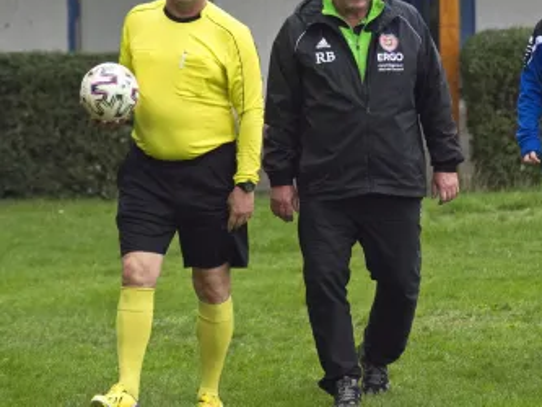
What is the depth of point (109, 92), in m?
13.14
